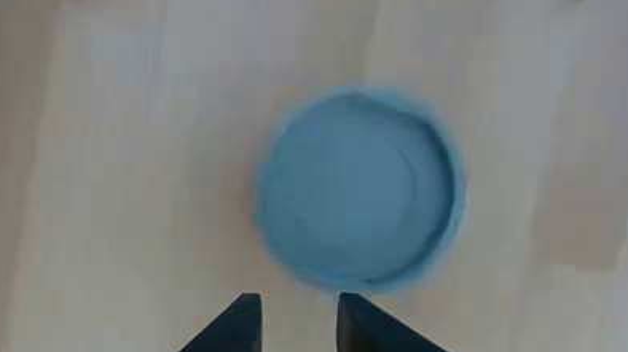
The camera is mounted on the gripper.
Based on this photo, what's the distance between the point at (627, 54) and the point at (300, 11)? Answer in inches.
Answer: 6.2 inches
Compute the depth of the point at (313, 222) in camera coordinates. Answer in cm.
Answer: 16.3 centimetres
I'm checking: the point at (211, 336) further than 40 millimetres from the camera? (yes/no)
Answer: yes
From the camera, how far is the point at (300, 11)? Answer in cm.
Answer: 24.4 centimetres
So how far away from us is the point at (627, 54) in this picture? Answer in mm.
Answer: 270 millimetres
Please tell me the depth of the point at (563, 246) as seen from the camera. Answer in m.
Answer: 0.263 metres
